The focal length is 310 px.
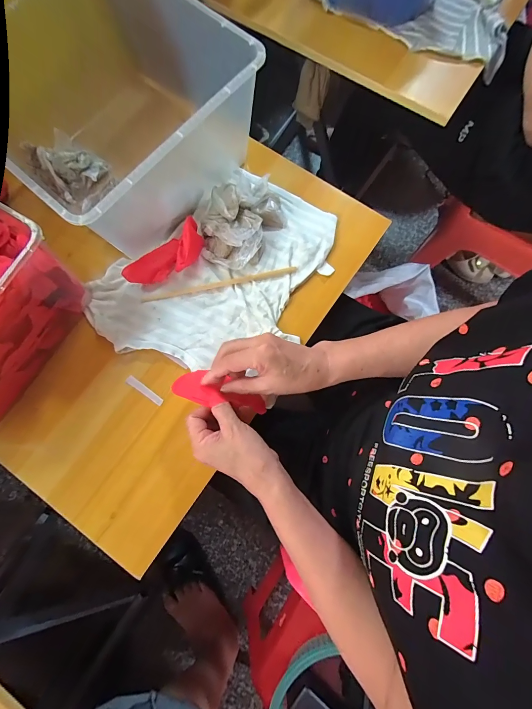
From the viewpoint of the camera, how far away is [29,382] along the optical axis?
1.378 ft

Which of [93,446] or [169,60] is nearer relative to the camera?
[93,446]

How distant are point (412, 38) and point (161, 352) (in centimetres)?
61.1

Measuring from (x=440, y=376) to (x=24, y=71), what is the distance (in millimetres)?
817

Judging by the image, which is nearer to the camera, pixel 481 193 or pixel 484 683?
pixel 484 683

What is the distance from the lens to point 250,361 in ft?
1.07

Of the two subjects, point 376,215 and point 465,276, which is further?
point 465,276

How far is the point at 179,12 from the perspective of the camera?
39.0cm

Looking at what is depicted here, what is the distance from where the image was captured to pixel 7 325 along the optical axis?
0.34 meters

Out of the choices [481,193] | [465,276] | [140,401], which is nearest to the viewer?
[140,401]

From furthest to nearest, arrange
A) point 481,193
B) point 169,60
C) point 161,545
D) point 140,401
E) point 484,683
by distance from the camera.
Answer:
point 481,193, point 169,60, point 140,401, point 161,545, point 484,683

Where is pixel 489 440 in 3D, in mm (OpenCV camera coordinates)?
(151, 58, 207)

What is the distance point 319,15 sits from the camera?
501 millimetres

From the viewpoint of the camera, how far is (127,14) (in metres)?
0.45

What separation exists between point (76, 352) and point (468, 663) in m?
0.49

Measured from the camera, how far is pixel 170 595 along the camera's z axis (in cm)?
76.1

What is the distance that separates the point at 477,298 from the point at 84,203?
1078 mm

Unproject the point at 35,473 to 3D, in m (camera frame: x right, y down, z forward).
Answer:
(-0.296, 0.153, 0.394)

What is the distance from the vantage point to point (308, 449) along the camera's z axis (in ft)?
1.47

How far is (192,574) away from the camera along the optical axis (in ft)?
2.58

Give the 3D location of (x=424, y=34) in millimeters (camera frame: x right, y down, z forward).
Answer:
(243, -489, 470)

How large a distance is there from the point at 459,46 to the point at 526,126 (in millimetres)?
160

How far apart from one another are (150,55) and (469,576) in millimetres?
730
